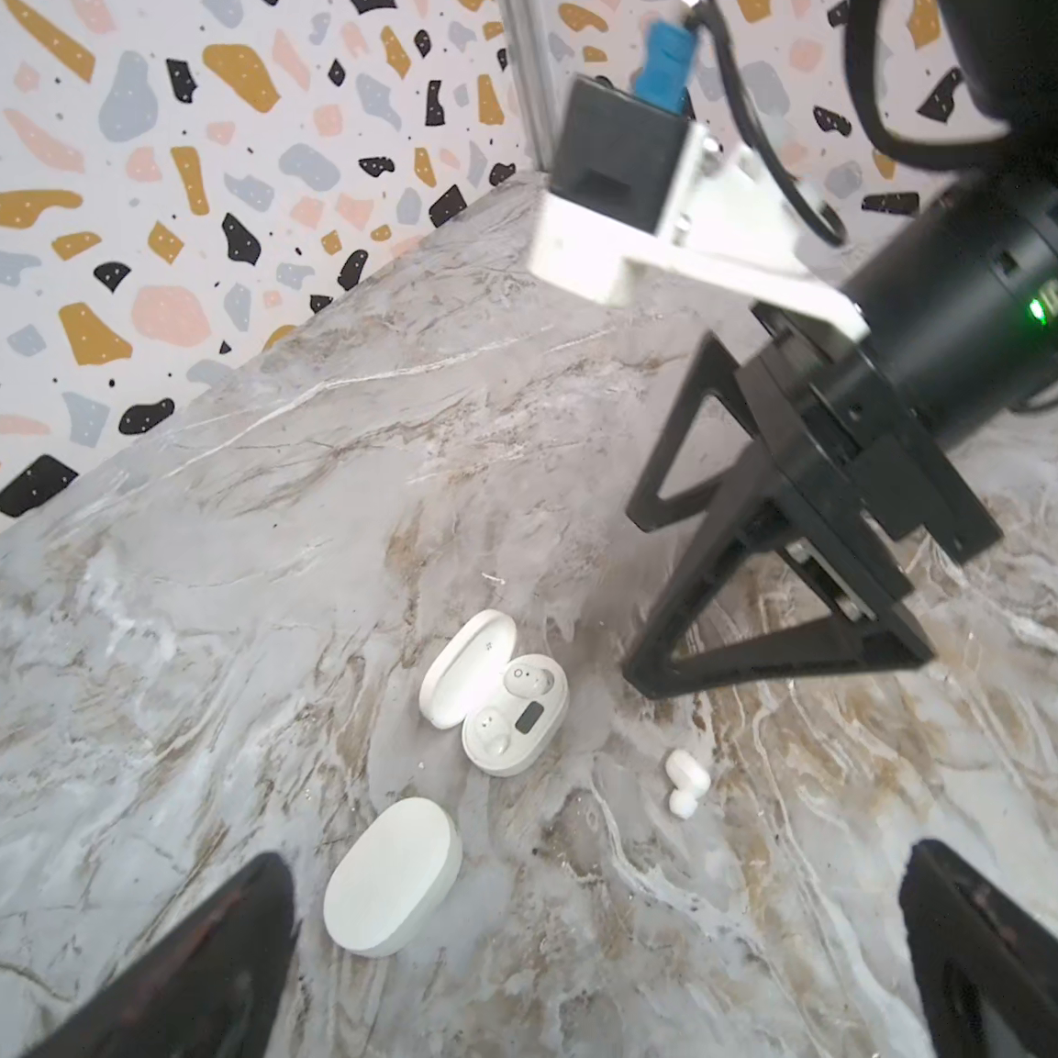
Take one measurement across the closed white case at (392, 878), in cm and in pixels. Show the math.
Actual size ≈ 4.3 cm
Opposite edges: (352, 846), (432, 911)
Size in pixels = √((432 - 352)² + (911 - 846)²) = 103 px
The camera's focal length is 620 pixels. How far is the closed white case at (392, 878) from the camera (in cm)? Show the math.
Depth = focal length × actual size / size in pixels = 620 × 4.3 / 103 = 25.9 cm
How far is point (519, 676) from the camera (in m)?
0.305
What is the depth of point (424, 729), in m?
0.324
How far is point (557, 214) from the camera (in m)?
0.158
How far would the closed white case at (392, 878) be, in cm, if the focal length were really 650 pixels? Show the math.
Depth = focal length × actual size / size in pixels = 650 × 4.3 / 103 = 27.1 cm
